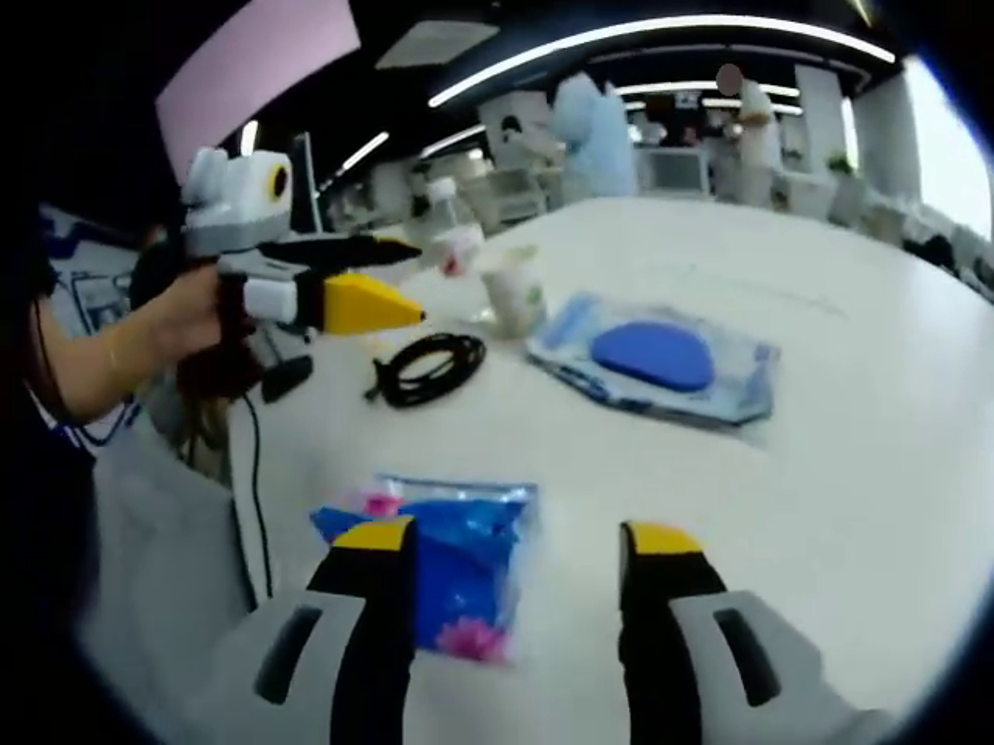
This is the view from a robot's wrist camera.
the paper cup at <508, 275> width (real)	0.05 m
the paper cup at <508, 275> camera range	0.29 m
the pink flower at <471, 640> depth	0.11 m
